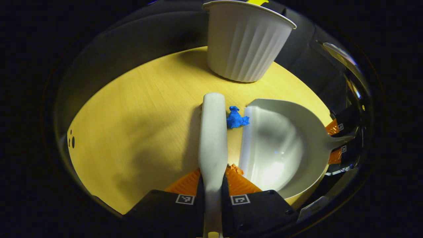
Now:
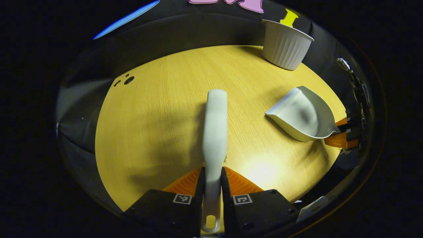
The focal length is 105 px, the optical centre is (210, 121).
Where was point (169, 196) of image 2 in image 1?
on the gripper
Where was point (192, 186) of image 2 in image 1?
on the gripper
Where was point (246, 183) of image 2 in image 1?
on the gripper
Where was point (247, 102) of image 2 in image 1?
hidden
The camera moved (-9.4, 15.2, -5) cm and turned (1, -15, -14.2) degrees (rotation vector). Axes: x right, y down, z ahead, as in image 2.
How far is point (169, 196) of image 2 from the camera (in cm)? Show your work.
Match in image 1: it moves with the camera, so can't triangulate
Depth ≈ 6.1 cm
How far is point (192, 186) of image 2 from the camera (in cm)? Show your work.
Match in image 1: it moves with the camera, so can't triangulate
Depth ≈ 9.0 cm
